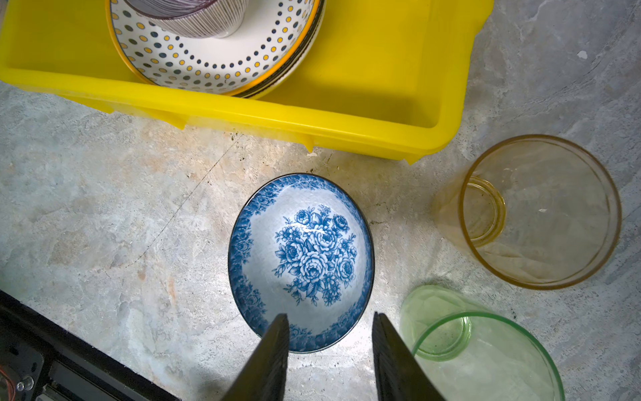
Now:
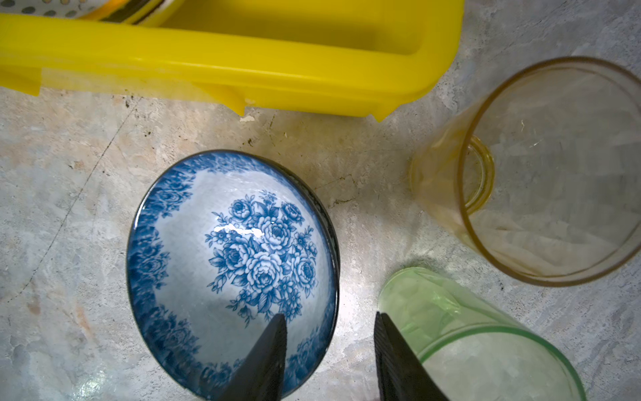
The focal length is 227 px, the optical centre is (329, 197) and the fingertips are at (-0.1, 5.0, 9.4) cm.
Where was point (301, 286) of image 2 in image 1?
[342, 280]
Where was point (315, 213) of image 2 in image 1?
[359, 224]
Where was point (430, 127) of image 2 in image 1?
[451, 172]
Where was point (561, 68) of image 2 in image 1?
[534, 141]
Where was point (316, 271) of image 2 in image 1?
[355, 268]
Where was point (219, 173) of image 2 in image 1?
[297, 189]
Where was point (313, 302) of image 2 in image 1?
[351, 291]
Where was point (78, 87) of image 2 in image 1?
[204, 125]
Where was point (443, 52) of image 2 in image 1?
[451, 127]
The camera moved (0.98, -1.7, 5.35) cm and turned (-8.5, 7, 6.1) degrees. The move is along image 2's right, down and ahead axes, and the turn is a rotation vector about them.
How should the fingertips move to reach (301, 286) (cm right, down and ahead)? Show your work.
Match in image 1: (342, 280)
Lens distortion: small
Corrected for the turn = (342, 280) rotated by (8.5, -7, -6.1) degrees = (321, 243)
Parallax in y = 243 − 286 = -43 px
Pixels from centre = 243 − 197 = 46 px
Depth = (focal length × move down − pixels from centre × move ahead) / parallax = (227 × (-1.7) − 46 × 5.35) / (-43) = (-385.9 − 246.1) / (-43) = -632 / (-43) = 14.7 cm
Right of the camera ≈ -1.8 cm
Down from the camera ≈ 5.5 cm
From the fingertips = (right, down, depth) − fingertips = (-1.8, 5.5, 14.7) − (-0.1, 5.0, 9.4) = (-1.7, 0.5, 5.3) cm
Between the fingers? no
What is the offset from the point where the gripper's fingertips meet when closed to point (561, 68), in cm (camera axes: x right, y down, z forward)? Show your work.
Match in image 1: (534, 141)
Lens distortion: small
Corrected for the turn = (534, 141) rotated by (8.5, -7, -6.1) degrees = (489, 91)
Parallax in x = 489 − 561 = -72 px
Pixels from centre = 489 − 329 = 160 px
Depth = (focal length × move right − pixels from centre × move ahead) / parallax = (227 × 0.98 − 160 × 5.35) / (-72) = (222.46 − 856) / (-72) = -633.54 / (-72) = 8.8 cm
Right of the camera ≈ 9.1 cm
Down from the camera ≈ -4.7 cm
From the fingertips = (right, down, depth) − fingertips = (9.1, -4.7, 8.8) − (-0.1, 5.0, 9.4) = (9.2, -9.7, -0.6) cm
Between the fingers? no
